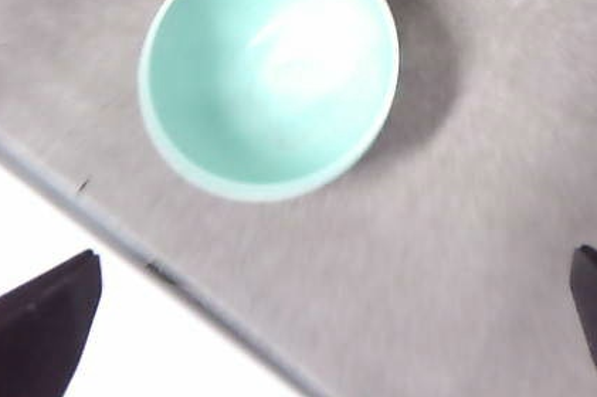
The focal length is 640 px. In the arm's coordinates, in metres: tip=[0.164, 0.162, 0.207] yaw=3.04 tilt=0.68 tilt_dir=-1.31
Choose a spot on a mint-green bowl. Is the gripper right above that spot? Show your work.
Mint-green bowl: at (270, 63)
Spot straight below the gripper: (444, 278)
Offset right in the image ≈ -0.084 m
Offset up in the image ≈ 0.108 m
Image right, in the arm's axes = (cos(yaw), sin(yaw)) = (cos(3.04), sin(3.04)) = (-0.995, 0.101)
Image up, in the arm's axes = (-sin(yaw), cos(yaw)) = (-0.101, -0.995)
Move = offset right × image right + offset up × image up = -0.084 × (-0.995, 0.101) + 0.108 × (-0.101, -0.995) = (0.073, -0.116) m
Goal = tip + move = (0.164, 0.162) + (0.073, -0.116) = (0.237, 0.046) m
Length of the move = √(0.073² + (-0.116)²) = 0.137 m
Lined up (within 0.02 m)? 0.137 ≥ 0.02, so no
